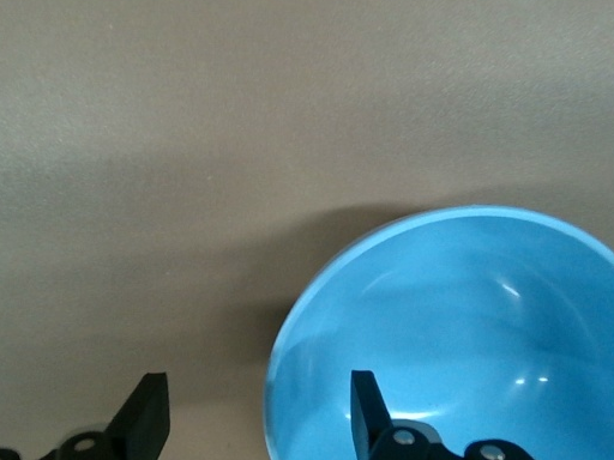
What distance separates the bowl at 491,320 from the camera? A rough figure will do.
~0.20 m

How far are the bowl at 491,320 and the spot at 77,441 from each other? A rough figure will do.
~0.16 m

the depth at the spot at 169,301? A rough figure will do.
~0.20 m

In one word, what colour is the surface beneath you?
Beige

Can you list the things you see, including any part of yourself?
Blue bowl, black gripper fingers

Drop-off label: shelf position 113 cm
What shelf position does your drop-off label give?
The label gives a shelf position of 113 cm.

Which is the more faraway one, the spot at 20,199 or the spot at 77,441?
The spot at 20,199

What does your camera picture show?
Two black gripper fingers reach in from the bottom edge, with one over a shiny, empty blue bowl on a plain beige surface.

